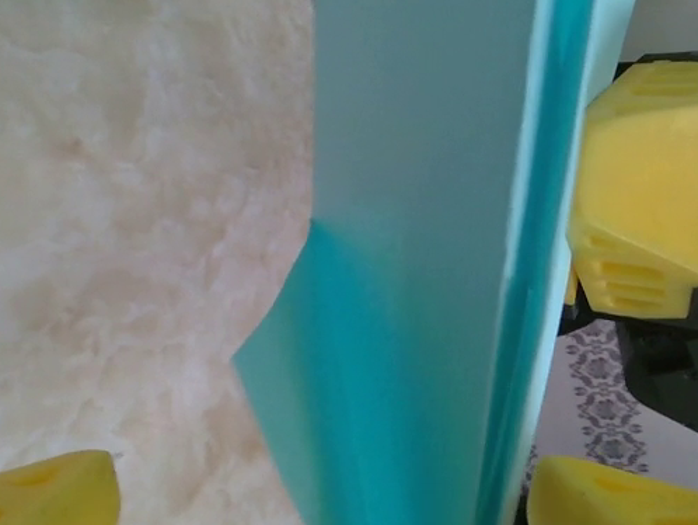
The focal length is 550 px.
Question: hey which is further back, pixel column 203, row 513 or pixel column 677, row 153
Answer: Pixel column 203, row 513 sits farther back.

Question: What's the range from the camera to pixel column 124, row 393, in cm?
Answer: That's 27 cm.

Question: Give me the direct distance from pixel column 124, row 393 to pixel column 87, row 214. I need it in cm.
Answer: 9 cm or so.

